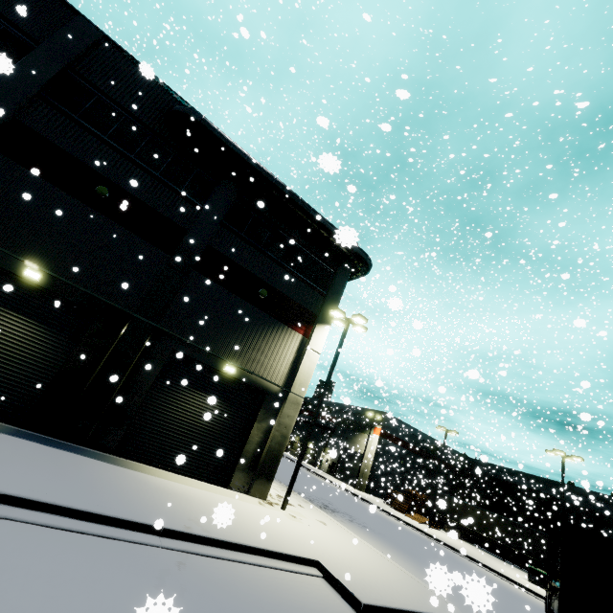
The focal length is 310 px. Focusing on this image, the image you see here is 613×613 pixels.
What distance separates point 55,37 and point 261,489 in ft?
68.3

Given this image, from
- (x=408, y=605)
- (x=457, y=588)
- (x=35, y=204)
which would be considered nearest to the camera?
(x=408, y=605)

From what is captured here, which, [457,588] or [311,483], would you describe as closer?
[457,588]

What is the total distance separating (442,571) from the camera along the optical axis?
2055mm

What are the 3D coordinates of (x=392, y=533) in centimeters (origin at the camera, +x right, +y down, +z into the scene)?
(594, 1571, 2125)

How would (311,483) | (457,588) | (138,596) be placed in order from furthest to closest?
(311,483)
(457,588)
(138,596)

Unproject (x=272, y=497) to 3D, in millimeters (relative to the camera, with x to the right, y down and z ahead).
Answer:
(-1708, 9600, 15398)

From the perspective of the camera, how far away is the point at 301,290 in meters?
17.1

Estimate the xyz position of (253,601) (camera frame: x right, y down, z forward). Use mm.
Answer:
(-1108, 6161, 6391)

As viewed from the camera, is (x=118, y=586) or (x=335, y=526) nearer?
(x=118, y=586)

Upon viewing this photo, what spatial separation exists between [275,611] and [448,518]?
122ft

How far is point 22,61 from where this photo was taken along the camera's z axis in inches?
453

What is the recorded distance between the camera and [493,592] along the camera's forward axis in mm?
16250

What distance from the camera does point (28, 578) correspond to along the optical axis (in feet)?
15.1

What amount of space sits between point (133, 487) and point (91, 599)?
487 cm

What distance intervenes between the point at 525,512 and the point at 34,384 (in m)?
48.3

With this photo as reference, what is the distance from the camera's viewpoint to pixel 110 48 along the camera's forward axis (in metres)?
13.5

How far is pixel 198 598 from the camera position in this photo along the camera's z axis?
5.78 metres

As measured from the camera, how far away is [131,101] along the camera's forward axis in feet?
44.8

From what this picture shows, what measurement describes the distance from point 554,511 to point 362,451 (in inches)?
893

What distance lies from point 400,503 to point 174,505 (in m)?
34.3

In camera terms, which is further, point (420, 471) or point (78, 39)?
point (420, 471)

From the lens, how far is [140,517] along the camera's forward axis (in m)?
7.29
